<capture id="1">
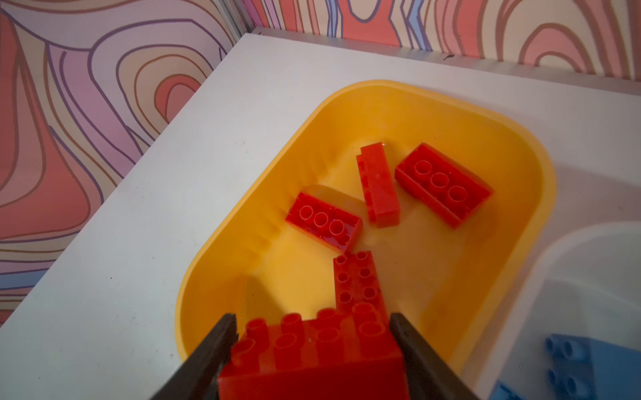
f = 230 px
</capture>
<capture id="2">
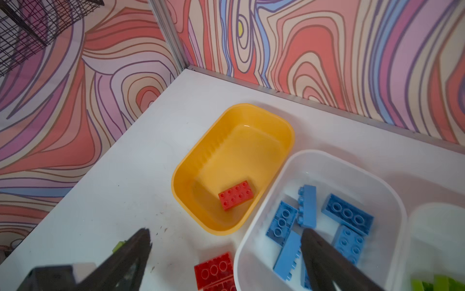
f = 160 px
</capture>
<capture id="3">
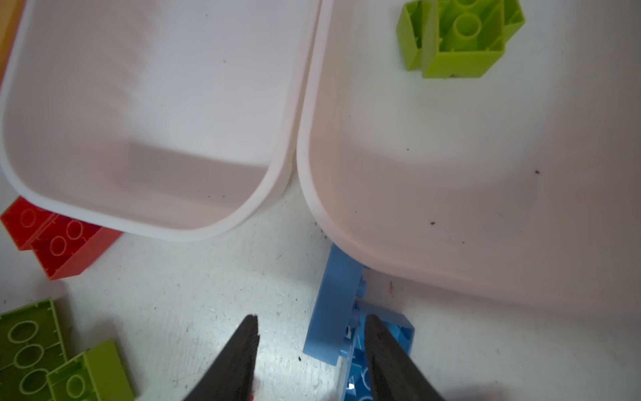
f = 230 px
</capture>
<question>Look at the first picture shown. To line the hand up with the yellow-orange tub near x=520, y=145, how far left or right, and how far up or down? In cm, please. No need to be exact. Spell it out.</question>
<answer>Thirteen centimetres right and five centimetres up</answer>
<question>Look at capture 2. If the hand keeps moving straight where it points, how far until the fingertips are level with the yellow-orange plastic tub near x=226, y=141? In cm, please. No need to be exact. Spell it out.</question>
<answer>Thirty-one centimetres</answer>
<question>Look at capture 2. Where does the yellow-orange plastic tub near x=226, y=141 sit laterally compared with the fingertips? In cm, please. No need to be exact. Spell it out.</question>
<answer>One centimetre right</answer>
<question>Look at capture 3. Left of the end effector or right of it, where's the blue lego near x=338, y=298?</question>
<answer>Right</answer>
